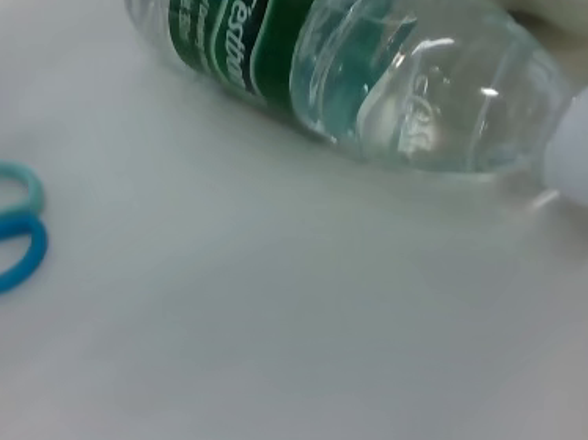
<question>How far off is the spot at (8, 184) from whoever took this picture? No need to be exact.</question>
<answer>33 cm.</answer>
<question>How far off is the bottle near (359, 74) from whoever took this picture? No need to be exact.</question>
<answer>27 cm.</answer>
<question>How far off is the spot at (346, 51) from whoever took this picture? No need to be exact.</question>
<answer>28 cm.</answer>
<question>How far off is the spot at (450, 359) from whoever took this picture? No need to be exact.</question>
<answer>26 cm.</answer>
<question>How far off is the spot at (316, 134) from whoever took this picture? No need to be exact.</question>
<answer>32 cm.</answer>
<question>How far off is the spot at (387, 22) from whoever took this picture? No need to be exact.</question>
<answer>27 cm.</answer>
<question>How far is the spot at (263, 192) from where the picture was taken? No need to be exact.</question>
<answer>31 cm.</answer>
